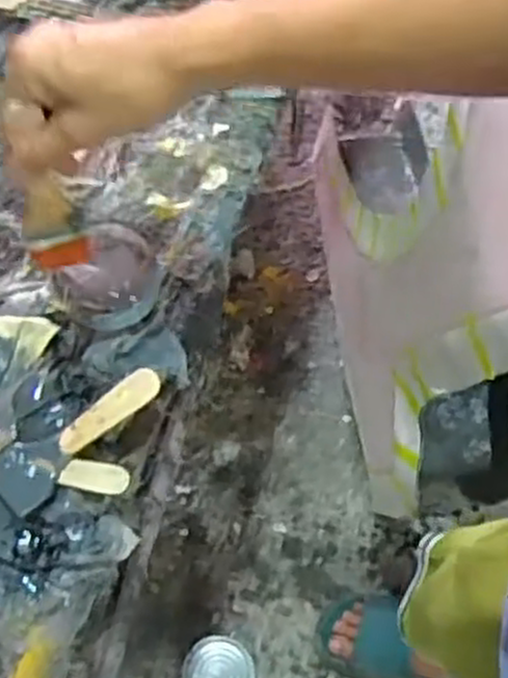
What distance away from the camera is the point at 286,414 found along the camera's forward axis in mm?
1326

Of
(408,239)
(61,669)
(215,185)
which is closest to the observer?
(61,669)

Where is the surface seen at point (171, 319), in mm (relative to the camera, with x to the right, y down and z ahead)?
(-62, -15, 625)

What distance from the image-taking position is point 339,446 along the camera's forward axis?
131.5 centimetres

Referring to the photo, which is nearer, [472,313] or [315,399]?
[472,313]

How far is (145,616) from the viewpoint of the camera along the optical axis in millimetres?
1235

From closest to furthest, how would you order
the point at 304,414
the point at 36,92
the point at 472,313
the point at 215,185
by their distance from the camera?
the point at 36,92, the point at 215,185, the point at 472,313, the point at 304,414

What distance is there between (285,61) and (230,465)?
967 mm

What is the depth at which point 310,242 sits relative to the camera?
1.417 meters

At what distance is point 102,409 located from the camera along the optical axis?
55.1 cm

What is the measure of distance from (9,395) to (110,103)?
234 millimetres

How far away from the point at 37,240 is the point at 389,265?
58.0 cm

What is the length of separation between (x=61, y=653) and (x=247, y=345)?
0.835 metres

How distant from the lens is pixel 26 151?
0.443 m

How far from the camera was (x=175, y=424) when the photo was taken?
64.9cm

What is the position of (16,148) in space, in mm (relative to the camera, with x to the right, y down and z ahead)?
(-127, -102, 444)

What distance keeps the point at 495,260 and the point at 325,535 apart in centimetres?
65.4

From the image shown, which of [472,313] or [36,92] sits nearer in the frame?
[36,92]

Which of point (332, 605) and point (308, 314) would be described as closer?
point (332, 605)

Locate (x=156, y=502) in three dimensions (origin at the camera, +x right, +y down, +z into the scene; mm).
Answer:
(-76, 127, 652)

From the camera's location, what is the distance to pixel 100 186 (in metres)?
0.661

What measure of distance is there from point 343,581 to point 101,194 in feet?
2.610

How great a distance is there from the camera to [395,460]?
1.112m
